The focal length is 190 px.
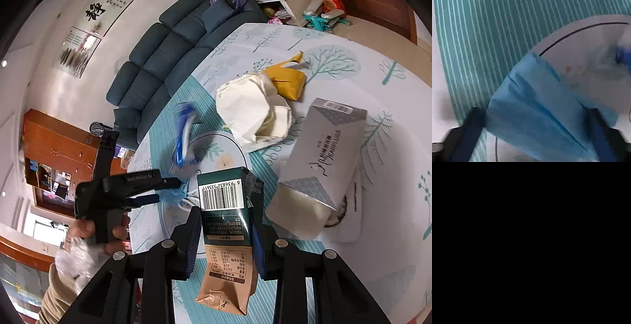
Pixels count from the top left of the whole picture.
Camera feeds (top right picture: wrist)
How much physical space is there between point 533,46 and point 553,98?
1.44 inches

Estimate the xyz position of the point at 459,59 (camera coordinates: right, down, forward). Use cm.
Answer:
(-5.0, -1.4, 12.4)

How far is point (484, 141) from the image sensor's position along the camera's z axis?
0.125 metres

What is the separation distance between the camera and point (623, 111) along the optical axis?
12.7 cm

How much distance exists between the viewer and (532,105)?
117mm

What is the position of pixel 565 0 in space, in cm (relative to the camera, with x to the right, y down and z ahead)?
(2.4, -5.7, 12.5)

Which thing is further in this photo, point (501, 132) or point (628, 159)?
point (501, 132)

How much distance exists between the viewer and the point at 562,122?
11.5 cm

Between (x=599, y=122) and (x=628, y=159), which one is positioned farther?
(x=599, y=122)

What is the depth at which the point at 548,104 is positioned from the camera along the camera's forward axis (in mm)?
117

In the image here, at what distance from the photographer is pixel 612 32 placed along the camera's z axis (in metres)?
0.126

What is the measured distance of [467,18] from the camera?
0.407ft

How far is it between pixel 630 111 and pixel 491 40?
11.4 centimetres

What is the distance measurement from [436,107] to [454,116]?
1.6cm

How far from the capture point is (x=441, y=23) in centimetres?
12.4

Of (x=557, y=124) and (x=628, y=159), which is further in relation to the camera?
(x=557, y=124)

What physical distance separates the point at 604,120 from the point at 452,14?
0.408ft
